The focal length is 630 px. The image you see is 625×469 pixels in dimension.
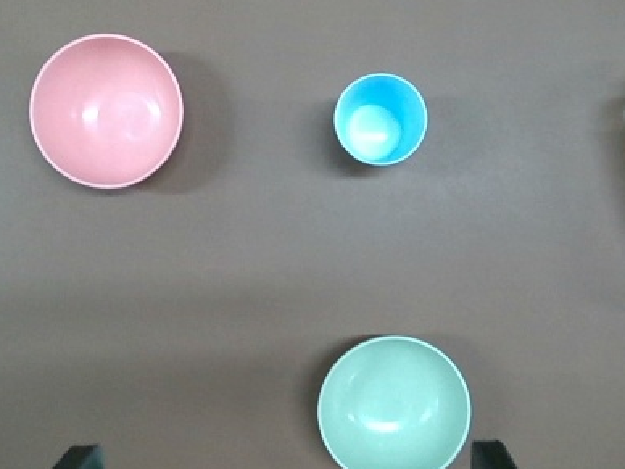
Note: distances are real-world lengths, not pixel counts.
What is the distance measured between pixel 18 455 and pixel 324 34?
50.0cm

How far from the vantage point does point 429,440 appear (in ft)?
1.900

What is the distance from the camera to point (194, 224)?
60.0 centimetres

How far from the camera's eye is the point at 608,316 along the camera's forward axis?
594mm

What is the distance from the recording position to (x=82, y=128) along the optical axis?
1.902ft

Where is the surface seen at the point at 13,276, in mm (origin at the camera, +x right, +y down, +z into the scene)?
(-286, 40, 605)

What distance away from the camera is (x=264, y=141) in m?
0.596

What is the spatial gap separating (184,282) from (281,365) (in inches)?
4.79

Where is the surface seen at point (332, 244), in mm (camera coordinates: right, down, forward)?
(20, 9, 598)

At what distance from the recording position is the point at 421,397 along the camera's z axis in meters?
0.590

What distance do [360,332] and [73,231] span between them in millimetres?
291

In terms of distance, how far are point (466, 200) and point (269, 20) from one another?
255mm

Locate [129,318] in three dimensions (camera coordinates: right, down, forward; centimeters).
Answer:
(-17.5, 8.0, 60.4)

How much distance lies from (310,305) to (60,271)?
9.51 inches

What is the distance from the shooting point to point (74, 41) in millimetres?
551

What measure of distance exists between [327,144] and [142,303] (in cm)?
23.4

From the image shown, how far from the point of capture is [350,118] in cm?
58.5

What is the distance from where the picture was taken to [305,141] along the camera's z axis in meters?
0.595
